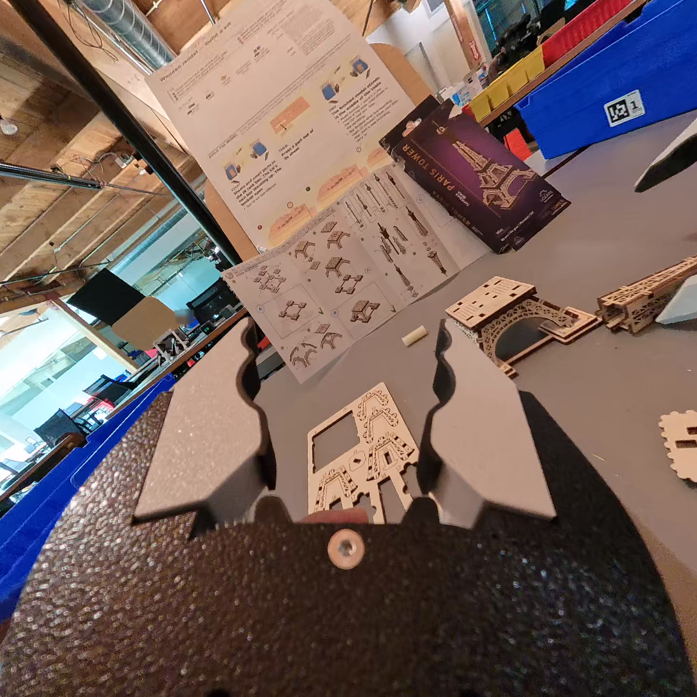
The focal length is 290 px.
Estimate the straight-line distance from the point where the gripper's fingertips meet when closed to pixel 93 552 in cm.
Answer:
12.1

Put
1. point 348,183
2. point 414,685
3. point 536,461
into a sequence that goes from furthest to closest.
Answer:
point 348,183 > point 536,461 > point 414,685

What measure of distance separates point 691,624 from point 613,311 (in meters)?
0.146

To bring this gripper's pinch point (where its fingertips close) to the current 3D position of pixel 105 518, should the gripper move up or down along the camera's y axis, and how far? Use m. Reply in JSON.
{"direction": "down", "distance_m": 0.048}

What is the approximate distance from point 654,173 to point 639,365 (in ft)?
0.390

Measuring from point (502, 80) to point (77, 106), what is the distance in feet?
14.633

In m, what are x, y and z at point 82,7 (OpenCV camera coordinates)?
(-1.840, -2.354, 2.021)

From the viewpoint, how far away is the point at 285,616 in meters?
0.043

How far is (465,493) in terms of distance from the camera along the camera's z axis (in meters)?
0.064

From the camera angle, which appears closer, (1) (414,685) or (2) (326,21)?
(1) (414,685)

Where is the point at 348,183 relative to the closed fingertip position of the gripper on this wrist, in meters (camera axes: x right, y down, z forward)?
(0.000, -0.213, 0.250)

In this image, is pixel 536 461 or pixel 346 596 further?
pixel 536 461

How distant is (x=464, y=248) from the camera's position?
363mm

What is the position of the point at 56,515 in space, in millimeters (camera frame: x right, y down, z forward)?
(-435, 249, 436)

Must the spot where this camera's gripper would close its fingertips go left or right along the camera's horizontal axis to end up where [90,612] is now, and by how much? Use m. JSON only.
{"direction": "left", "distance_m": 0.040}

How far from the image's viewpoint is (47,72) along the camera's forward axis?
2.141m

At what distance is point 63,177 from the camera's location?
11.498 feet

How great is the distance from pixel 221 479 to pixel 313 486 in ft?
0.576

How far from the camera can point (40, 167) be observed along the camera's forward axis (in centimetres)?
350.0

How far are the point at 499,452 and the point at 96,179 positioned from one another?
639.5cm

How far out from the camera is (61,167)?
13.001 feet

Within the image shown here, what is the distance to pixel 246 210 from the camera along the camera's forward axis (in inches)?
16.67

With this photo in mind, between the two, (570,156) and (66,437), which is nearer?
(570,156)

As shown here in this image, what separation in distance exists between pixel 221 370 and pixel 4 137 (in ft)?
17.375

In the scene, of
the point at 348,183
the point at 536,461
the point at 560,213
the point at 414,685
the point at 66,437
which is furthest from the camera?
the point at 66,437

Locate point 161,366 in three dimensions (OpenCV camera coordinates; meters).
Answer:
(-1.252, 0.123, 1.957)

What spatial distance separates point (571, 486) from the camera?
64 mm
